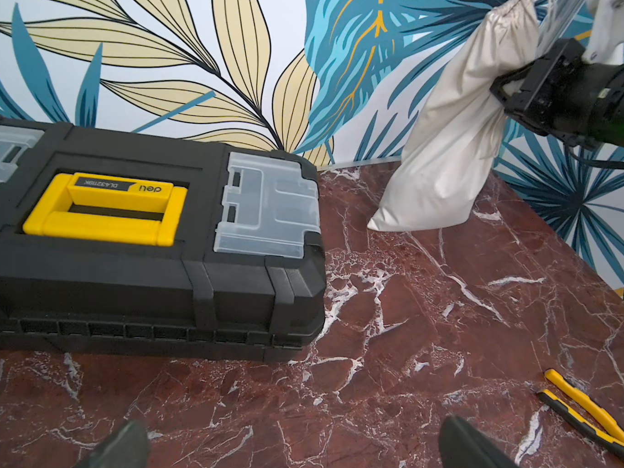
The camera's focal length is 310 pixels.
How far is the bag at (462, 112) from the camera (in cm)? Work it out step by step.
Real span ~ 10.6 cm
Opposite edges: (428, 96), (502, 131)
Span in pixels = sqrt((502 - 428)**2 + (131 - 96)**2) = 82 px
Distance from the camera = focal length * real span / span in pixels = 310 * 10.6 / 82 = 40.1 cm
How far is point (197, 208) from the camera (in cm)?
29.1
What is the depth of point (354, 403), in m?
0.389
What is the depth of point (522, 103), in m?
0.305
